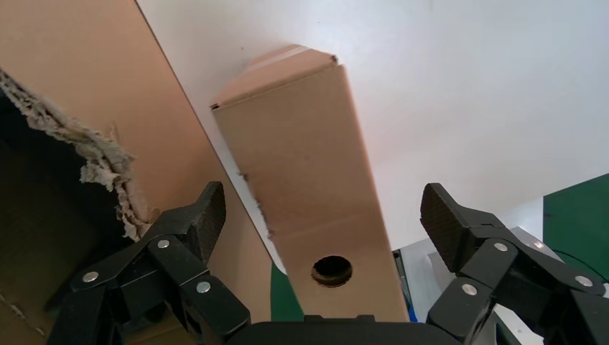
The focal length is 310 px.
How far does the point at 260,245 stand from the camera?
41.3 centimetres

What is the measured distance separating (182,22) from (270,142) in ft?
0.749

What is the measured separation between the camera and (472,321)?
7.4cm

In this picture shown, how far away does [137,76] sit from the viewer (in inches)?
9.12

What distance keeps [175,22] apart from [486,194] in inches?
16.94

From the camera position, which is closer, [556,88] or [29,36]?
[29,36]

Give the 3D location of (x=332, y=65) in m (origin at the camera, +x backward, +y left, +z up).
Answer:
(-0.105, -0.009, 0.038)

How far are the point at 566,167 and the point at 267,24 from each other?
435 mm

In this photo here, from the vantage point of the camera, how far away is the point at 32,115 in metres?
0.137

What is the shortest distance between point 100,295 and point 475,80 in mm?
382

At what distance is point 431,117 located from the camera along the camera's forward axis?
360 mm

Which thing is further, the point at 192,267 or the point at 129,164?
the point at 129,164

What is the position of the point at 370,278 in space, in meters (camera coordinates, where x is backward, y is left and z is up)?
(-0.152, -0.032, -0.050)

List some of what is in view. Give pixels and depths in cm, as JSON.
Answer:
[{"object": "small box", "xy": [309, 180], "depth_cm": 12.6}]

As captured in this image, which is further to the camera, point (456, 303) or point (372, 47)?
point (372, 47)

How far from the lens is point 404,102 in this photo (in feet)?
1.137

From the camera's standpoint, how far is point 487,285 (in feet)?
0.281

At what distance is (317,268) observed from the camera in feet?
0.503
